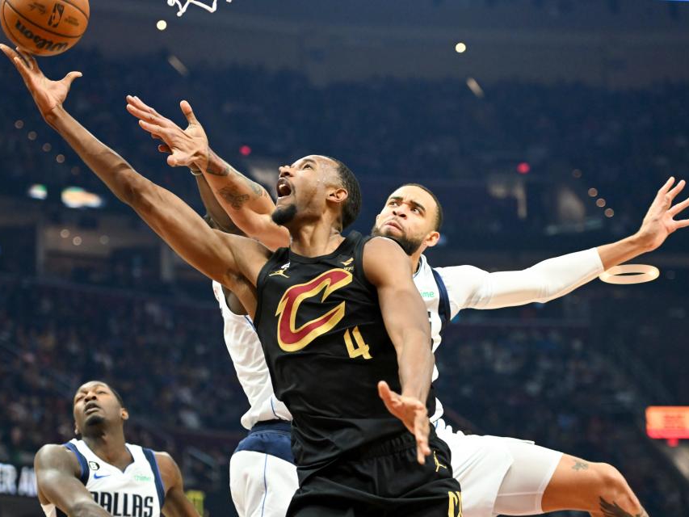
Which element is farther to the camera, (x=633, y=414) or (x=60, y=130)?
(x=633, y=414)

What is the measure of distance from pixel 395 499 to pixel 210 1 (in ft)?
66.5

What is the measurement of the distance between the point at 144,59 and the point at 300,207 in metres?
21.8

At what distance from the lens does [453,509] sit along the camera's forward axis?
3.00 metres

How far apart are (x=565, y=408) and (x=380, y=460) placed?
18.3 meters

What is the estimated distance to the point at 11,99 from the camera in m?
21.8

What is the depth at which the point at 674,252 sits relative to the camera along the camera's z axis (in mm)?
22252

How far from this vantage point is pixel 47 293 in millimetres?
19939

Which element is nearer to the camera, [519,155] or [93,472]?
[93,472]

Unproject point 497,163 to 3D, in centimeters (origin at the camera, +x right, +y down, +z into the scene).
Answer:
(401, -249, 2434)

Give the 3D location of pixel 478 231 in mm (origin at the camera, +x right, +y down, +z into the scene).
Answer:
(3357, -677, 23210)

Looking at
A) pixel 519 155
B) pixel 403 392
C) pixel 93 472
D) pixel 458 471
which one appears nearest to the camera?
pixel 403 392

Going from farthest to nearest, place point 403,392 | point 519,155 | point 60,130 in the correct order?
1. point 519,155
2. point 60,130
3. point 403,392

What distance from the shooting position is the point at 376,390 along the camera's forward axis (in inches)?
120

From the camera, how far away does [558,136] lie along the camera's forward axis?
24575 mm

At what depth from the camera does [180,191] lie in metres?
22.0

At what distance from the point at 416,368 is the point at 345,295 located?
415 millimetres

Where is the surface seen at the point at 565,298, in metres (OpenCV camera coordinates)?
(5.30, 0.96, 22.20)

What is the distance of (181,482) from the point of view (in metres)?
6.30

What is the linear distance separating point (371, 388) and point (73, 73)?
5.81ft

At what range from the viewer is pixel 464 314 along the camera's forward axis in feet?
76.6

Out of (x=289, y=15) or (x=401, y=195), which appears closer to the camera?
(x=401, y=195)

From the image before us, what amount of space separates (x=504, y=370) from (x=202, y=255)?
18.6 m
